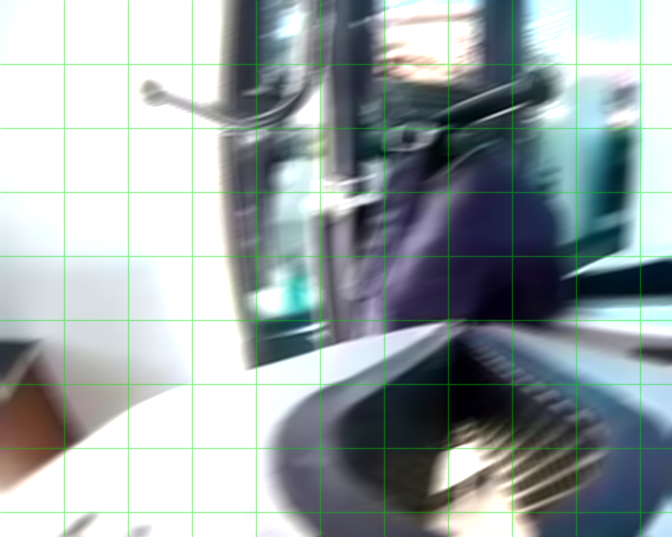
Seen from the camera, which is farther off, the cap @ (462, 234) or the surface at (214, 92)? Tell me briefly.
The surface at (214, 92), it's more distant.
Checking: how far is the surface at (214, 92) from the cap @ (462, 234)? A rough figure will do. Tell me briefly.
Around 385 mm, point to point.
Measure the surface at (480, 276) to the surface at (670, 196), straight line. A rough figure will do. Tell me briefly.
Approximately 1518 mm.
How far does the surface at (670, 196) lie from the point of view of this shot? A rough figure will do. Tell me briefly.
Somewhere near 913 mm.
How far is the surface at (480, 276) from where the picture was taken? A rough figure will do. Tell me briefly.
Approximately 143 mm.
